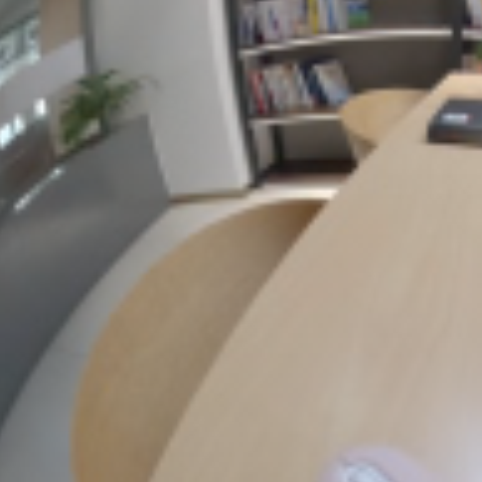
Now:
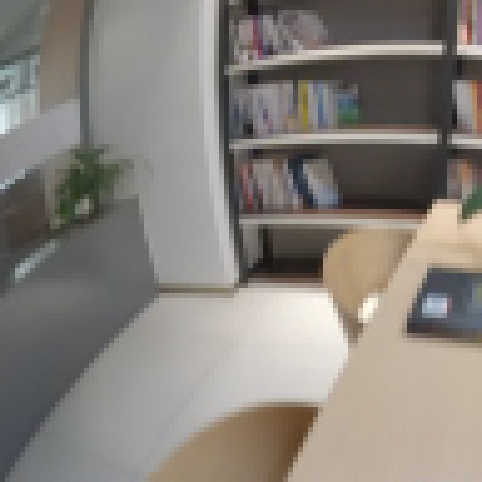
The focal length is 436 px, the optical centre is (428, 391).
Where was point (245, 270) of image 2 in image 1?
[257, 172]
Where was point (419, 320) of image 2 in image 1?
[439, 127]
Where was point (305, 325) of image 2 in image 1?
hidden
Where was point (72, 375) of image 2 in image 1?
[83, 289]
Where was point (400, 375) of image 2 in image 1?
[420, 164]
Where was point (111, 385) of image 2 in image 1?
[123, 291]
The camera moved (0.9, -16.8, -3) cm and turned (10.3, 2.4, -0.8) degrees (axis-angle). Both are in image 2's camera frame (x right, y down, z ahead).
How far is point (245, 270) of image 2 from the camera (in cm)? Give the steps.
Same point in image 1: (257, 172)
Lens distortion: too large to triangulate
Estimated depth ≈ 230.6 cm
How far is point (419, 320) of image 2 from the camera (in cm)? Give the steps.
Same point in image 1: (439, 127)
Lens distortion: too large to triangulate
Estimated depth ≈ 60.8 cm
